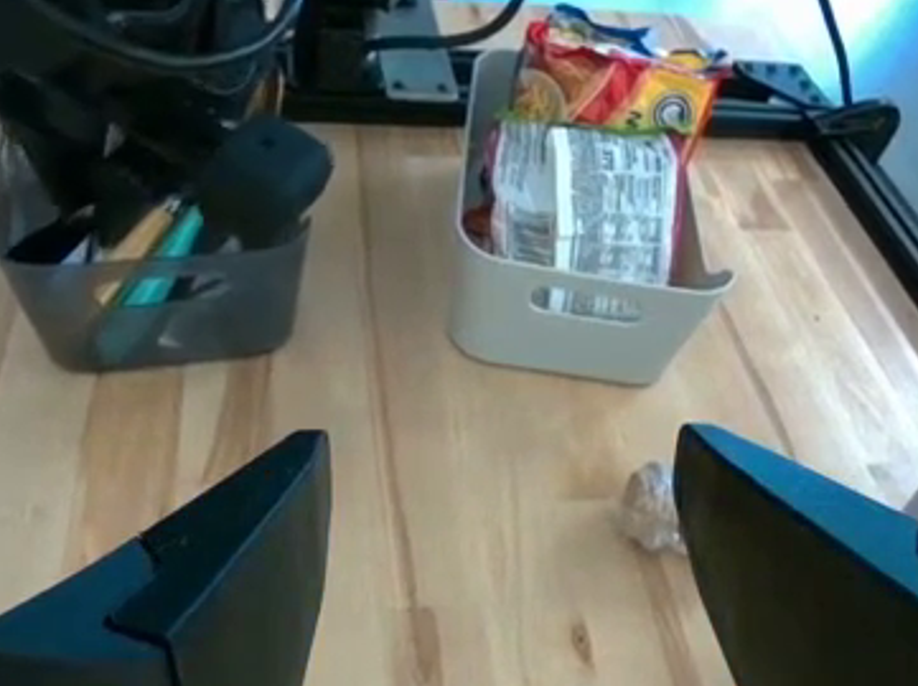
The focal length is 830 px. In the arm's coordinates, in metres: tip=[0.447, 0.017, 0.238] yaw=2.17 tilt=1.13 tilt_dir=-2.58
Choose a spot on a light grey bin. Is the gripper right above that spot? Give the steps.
Light grey bin: at (525, 336)
Going straight down, the gripper lands: below the image
Gap right in the image ≈ 0.049 m
Gap up in the image ≈ 0.232 m
Image right, in the arm's axes = (cos(yaw), sin(yaw)) = (cos(2.17), sin(2.17)) = (-0.564, 0.826)
Image up, in the arm's axes = (-sin(yaw), cos(yaw)) = (-0.826, -0.564)
Move = gap right · image right + gap up · image up = 0.049 · (-0.564, 0.826) + 0.232 · (-0.826, -0.564) = (-0.219, -0.090) m
Goal = tip + move = (0.447, 0.017) + (-0.219, -0.090) = (0.228, -0.073) m
Distance to move = √((-0.219)² + (-0.090)²) = 0.237 m
Lined up (within 0.02 m)? 0.237 ≥ 0.02, so no
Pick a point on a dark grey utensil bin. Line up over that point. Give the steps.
Dark grey utensil bin: at (225, 323)
Going straight down, the gripper lands: below the image
Gap right in the image ≈ -0.099 m
Gap up in the image ≈ 0.217 m
Image right, in the arm's axes = (cos(yaw), sin(yaw)) = (cos(2.17), sin(2.17)) = (-0.564, 0.826)
Image up, in the arm's axes = (-sin(yaw), cos(yaw)) = (-0.826, -0.564)
Move = gap right · image right + gap up · image up = -0.099 · (-0.564, 0.826) + 0.217 · (-0.826, -0.564) = (-0.123, -0.204) m
Goal = tip + move = (0.447, 0.017) + (-0.123, -0.204) = (0.324, -0.187) m
Distance to move = √((-0.123)² + (-0.204)²) = 0.238 m
Already lined up (within 0.02 m)? 0.238 ≥ 0.02, so no
